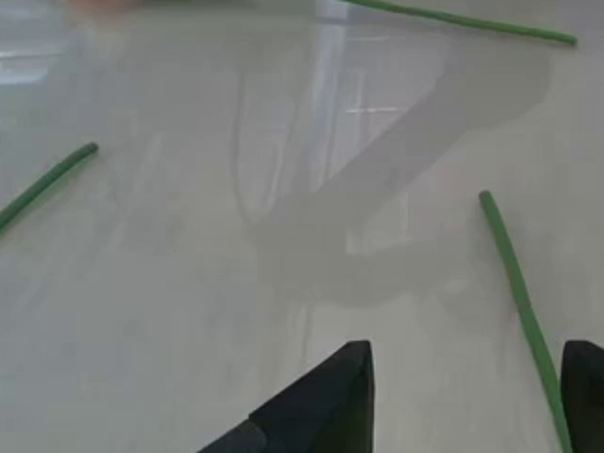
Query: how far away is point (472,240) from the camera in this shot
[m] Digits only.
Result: 0.206
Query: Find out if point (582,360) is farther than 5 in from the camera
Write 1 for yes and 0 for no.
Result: 0
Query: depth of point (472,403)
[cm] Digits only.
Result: 16.2
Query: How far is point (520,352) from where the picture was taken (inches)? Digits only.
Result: 6.7
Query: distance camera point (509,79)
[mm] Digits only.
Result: 273
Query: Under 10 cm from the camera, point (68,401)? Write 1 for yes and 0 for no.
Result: 0
